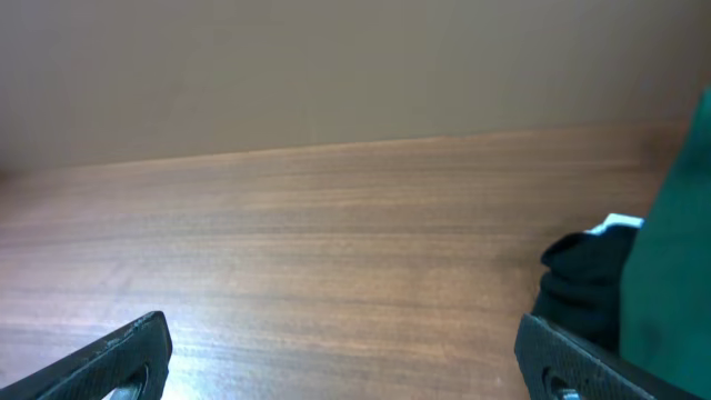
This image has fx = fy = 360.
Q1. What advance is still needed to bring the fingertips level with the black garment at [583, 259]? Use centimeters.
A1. 15.9 cm

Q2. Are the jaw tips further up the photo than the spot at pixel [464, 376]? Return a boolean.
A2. true

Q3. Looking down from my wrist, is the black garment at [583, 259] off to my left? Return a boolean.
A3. false

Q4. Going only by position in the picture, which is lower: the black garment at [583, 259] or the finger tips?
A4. the finger tips

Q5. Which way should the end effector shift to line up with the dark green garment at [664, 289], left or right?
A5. right

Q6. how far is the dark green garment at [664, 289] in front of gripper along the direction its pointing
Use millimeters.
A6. 87 mm

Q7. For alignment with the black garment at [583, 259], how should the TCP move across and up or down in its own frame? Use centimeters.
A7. right by 17.6 cm and down by 8.4 cm

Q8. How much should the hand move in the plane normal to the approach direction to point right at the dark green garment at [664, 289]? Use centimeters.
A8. right by 17.1 cm and down by 5.5 cm

